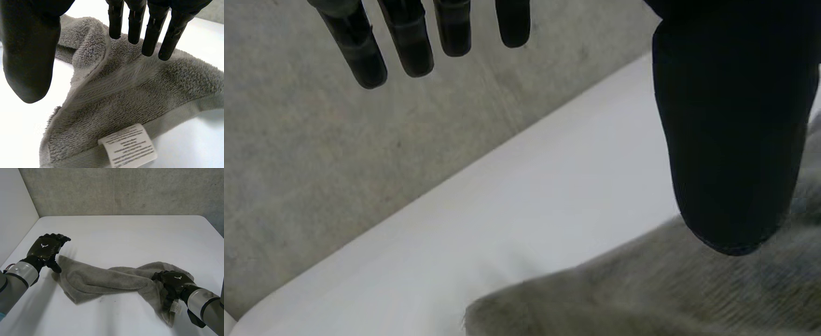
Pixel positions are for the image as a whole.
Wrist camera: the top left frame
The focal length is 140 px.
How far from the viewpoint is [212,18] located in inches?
23.33

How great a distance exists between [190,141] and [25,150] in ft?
0.886

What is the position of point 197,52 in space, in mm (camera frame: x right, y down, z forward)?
(274, -95, 433)

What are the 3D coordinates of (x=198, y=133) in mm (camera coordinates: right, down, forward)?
(157, 90, 245)

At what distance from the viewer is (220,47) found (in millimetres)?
463

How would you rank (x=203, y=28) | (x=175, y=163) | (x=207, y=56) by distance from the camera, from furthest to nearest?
1. (x=203, y=28)
2. (x=207, y=56)
3. (x=175, y=163)

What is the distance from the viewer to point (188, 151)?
0.227 m

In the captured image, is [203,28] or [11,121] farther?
[203,28]

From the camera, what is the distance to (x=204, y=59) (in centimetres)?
41.8

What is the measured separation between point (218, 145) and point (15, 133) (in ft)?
1.126

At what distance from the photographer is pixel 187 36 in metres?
0.488

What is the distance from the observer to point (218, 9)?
1.873ft

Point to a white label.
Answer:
[127, 144]

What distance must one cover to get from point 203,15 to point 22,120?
765 mm

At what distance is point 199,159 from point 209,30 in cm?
51.8

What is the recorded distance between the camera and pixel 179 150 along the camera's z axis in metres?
0.226

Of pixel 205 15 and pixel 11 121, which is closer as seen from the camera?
pixel 11 121

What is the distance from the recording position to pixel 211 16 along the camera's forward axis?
0.592m
